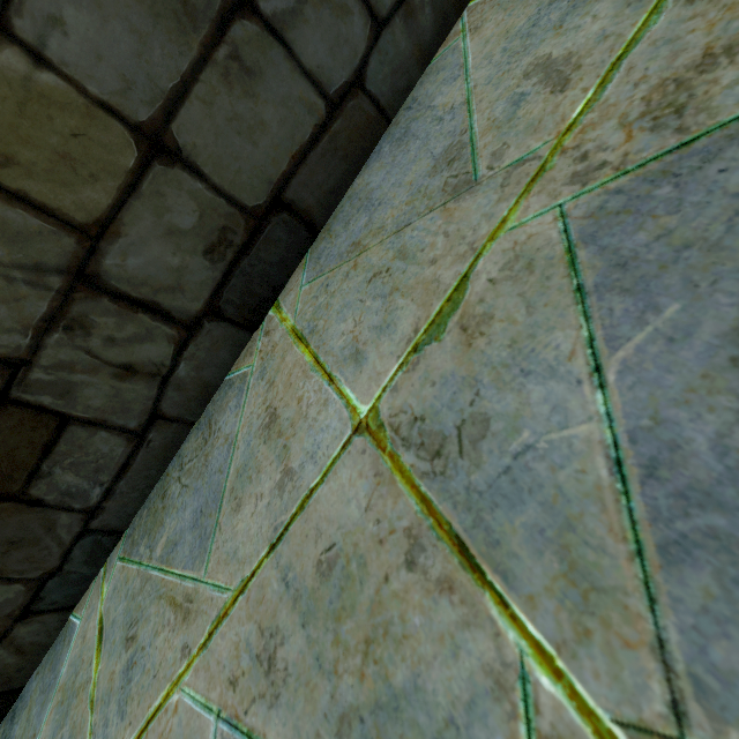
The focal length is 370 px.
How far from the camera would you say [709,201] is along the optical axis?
503 millimetres

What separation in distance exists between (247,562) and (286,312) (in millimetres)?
740

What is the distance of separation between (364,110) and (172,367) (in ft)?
3.48

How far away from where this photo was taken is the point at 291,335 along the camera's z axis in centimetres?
115

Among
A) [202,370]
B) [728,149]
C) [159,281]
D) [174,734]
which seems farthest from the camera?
[202,370]

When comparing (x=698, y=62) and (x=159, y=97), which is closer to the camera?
(x=698, y=62)

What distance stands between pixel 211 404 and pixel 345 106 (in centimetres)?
110

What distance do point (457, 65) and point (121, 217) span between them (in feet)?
3.52

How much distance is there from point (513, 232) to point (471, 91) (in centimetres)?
57

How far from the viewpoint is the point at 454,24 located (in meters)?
1.23

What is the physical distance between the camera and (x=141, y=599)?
1128 millimetres

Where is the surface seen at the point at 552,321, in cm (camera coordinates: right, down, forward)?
(29, -8, 59)

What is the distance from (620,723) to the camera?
0.37m

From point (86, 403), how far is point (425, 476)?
112 cm

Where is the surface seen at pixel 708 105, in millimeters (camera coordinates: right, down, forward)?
(510, -397, 556)

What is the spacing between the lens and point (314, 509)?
78 centimetres

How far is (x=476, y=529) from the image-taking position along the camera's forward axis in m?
0.54

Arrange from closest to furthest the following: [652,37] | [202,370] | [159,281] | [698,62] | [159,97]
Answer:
1. [698,62]
2. [652,37]
3. [159,97]
4. [159,281]
5. [202,370]

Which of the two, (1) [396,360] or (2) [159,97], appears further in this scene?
(2) [159,97]

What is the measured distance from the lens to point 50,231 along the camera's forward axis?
3.10ft

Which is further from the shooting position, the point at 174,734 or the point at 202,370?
the point at 202,370

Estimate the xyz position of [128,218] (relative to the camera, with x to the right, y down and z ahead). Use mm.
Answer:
(-664, -415, 1019)

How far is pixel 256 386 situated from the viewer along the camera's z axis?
117cm
